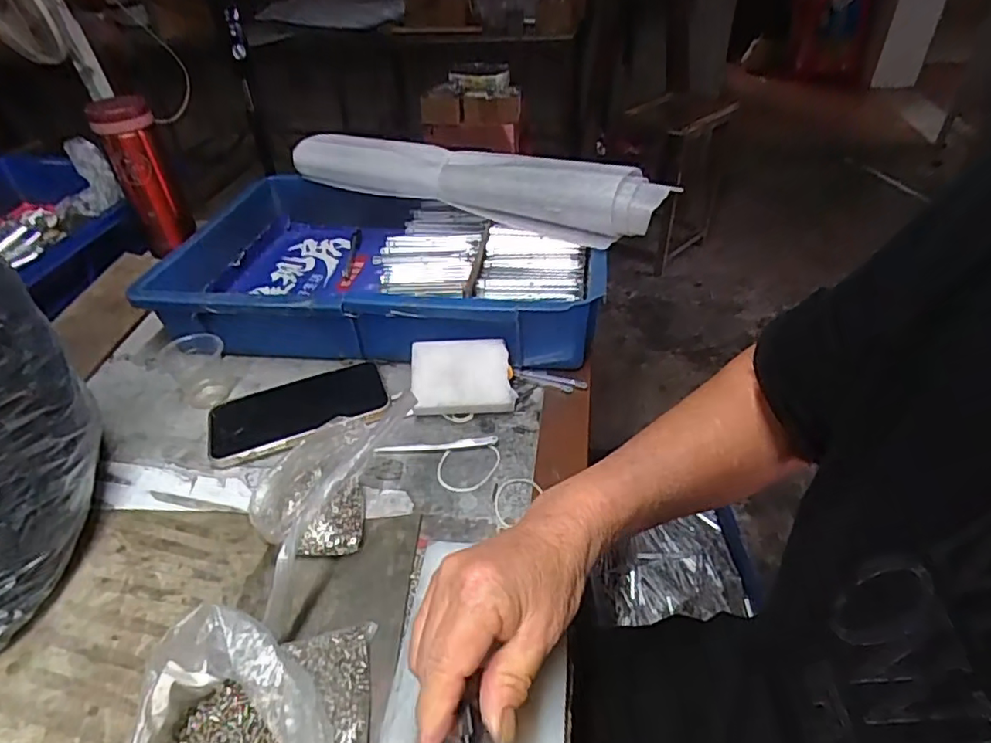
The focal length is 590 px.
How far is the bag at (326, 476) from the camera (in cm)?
38.1
